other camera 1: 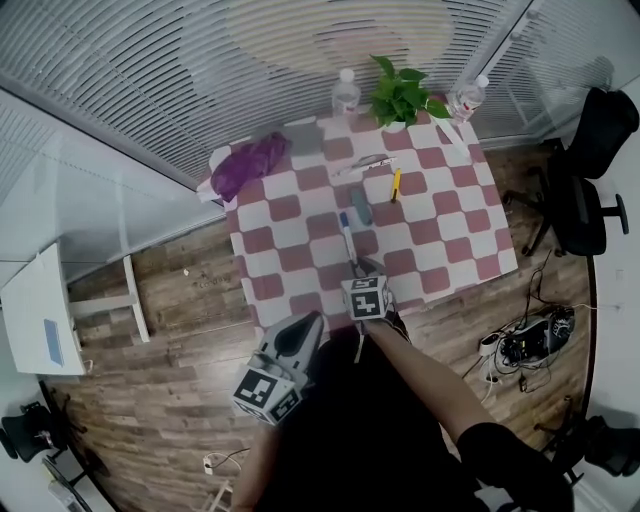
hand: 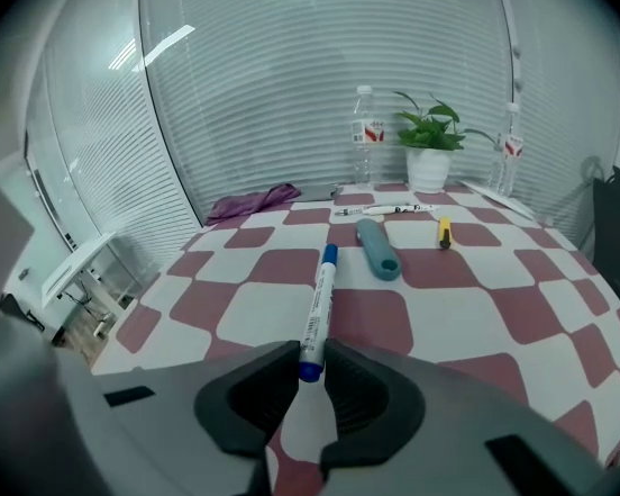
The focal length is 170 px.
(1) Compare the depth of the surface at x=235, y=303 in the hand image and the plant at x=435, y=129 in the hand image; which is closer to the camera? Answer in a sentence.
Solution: Looking at the surface at x=235, y=303 in the hand image and the plant at x=435, y=129 in the hand image, the camera sits closer to the surface at x=235, y=303 in the hand image.
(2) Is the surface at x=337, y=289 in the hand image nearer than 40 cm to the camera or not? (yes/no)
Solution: Yes.
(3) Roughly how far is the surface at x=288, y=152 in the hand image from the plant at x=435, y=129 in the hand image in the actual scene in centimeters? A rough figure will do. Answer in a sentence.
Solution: Measured in 3D, the distance from the surface at x=288, y=152 in the hand image to the plant at x=435, y=129 in the hand image is 37 cm.
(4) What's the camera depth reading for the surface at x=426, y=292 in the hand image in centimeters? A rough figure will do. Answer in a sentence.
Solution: The distance between the camera and the surface at x=426, y=292 in the hand image comes out to 14 cm.
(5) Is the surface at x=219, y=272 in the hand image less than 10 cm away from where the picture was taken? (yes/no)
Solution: No.
